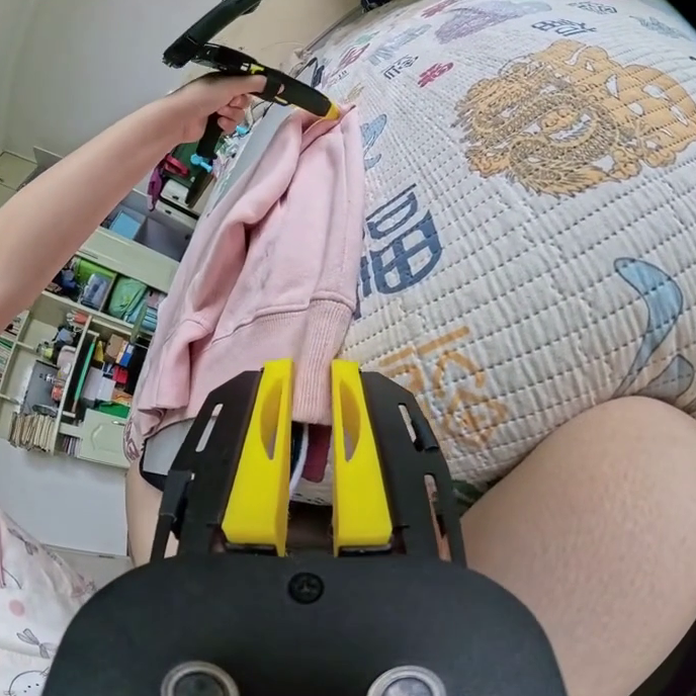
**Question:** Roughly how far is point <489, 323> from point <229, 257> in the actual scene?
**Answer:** 28 cm

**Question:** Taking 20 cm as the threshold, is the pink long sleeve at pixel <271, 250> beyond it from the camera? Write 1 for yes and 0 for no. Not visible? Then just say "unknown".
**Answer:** 1

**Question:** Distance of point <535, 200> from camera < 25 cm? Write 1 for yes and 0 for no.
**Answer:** 1

